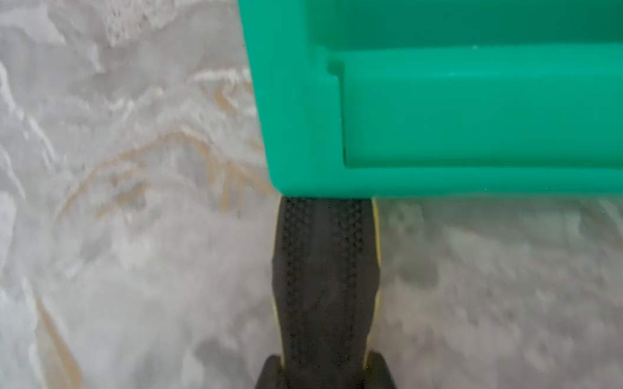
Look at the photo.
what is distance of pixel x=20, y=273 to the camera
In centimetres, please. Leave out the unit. 12.1
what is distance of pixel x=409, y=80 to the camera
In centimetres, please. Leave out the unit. 6.4
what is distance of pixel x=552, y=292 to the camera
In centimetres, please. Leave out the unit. 10.0
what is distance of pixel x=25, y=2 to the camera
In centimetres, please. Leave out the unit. 13.6
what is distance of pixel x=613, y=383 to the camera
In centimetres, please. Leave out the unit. 9.5
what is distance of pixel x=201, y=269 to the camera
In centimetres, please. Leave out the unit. 11.3
